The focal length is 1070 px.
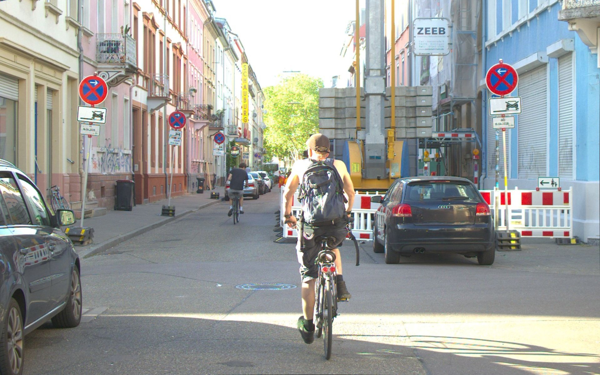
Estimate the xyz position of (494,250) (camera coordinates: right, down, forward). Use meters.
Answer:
(3.10, 1.04, 16.83)

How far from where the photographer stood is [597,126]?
20.7 metres

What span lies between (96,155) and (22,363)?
2532cm

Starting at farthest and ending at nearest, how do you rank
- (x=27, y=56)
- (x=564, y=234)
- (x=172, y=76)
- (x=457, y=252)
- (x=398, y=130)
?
(x=172, y=76) > (x=398, y=130) > (x=27, y=56) > (x=564, y=234) > (x=457, y=252)

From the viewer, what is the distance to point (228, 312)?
11274 millimetres

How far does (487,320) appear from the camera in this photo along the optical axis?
422 inches

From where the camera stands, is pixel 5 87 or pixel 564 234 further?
pixel 5 87

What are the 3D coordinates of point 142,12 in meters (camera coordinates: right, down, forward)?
(-5.84, -6.41, 40.30)

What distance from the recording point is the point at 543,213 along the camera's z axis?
24.9 metres

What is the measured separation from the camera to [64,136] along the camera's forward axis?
92.7 ft

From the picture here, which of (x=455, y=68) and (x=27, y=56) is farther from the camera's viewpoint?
(x=455, y=68)

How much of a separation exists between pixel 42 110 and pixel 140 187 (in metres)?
11.2

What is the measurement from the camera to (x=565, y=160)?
23386 millimetres

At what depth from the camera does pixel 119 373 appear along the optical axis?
26.3ft

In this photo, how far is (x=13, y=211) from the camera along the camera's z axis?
7.95 meters

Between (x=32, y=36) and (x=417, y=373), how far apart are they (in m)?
18.2

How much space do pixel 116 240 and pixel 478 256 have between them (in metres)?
8.42

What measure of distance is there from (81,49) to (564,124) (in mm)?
13363

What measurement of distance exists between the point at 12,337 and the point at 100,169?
1002 inches

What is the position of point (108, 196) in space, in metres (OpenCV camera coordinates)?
(-5.91, 0.41, 33.32)

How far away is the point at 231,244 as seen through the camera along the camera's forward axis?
21.9 meters

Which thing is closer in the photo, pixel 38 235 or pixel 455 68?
pixel 38 235

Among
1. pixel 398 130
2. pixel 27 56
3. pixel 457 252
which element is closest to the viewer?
pixel 457 252
